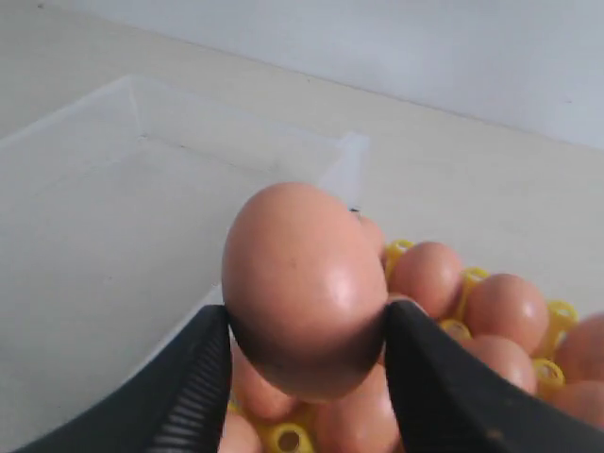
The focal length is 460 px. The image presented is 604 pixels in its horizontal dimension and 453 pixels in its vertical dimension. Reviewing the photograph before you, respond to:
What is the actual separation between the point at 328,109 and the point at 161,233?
0.783ft

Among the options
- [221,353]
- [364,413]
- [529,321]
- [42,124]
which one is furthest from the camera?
[42,124]

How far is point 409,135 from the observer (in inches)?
18.74

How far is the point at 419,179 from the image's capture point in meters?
0.425

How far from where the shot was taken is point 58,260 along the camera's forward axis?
1.125 feet

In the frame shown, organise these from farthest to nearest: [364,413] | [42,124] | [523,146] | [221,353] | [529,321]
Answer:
[523,146] → [42,124] → [529,321] → [364,413] → [221,353]

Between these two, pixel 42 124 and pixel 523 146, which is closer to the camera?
pixel 42 124

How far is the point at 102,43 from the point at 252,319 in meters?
0.603

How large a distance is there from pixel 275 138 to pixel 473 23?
22.4 centimetres

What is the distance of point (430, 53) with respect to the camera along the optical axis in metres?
0.476

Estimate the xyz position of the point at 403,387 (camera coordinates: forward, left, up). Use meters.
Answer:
(0.102, -0.022, -0.039)

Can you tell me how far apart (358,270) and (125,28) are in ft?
2.107

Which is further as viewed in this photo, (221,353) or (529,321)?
(529,321)

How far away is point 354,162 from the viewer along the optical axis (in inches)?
13.46

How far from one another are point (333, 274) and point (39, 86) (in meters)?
0.537

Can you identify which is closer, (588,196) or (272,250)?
(272,250)

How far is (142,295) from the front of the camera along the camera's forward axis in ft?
1.056

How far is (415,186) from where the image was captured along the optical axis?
0.418m

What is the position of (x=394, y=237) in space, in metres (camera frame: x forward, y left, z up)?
(0.371, -0.075, -0.023)

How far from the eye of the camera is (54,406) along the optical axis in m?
0.266

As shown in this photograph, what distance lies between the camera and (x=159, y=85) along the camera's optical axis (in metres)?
0.418

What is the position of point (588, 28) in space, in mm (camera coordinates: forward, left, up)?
(399, -245, 153)

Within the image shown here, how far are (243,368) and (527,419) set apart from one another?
0.164 m
